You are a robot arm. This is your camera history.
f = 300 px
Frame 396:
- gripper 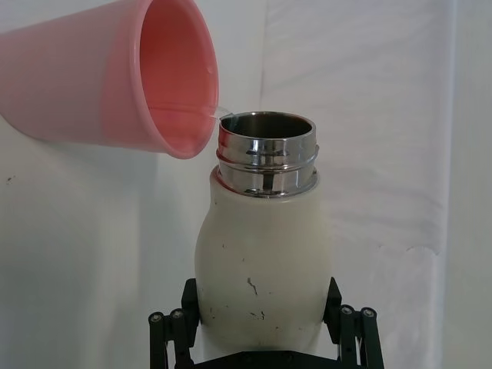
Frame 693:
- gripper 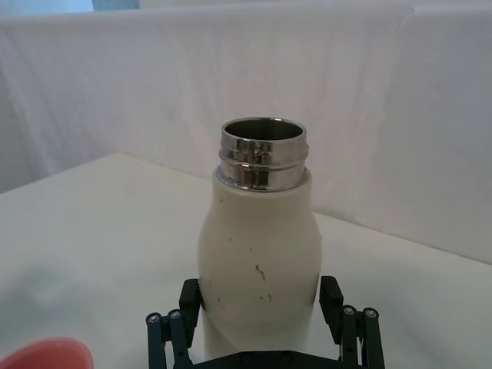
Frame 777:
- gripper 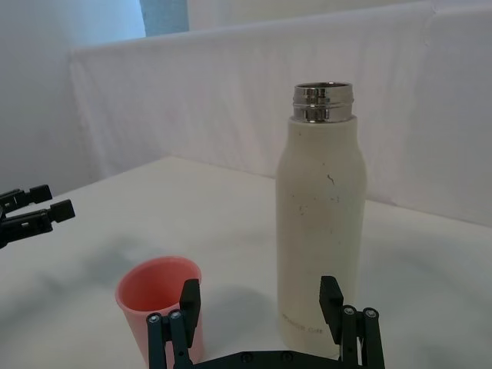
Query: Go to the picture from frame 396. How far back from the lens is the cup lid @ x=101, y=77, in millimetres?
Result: 102 mm
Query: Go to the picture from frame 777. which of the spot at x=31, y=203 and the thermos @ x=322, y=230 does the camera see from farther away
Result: The spot at x=31, y=203
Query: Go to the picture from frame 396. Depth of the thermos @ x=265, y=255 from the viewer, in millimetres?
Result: 123 mm
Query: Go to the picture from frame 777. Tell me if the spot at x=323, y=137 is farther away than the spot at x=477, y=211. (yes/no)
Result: No
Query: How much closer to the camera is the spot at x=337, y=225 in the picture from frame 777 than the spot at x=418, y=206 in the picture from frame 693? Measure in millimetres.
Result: 194 mm
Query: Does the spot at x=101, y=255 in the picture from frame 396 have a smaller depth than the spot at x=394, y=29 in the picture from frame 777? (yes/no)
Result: Yes
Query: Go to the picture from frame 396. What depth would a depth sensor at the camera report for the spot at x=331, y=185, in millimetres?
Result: 484 mm
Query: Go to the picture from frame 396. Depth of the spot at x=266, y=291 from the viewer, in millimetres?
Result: 127 mm
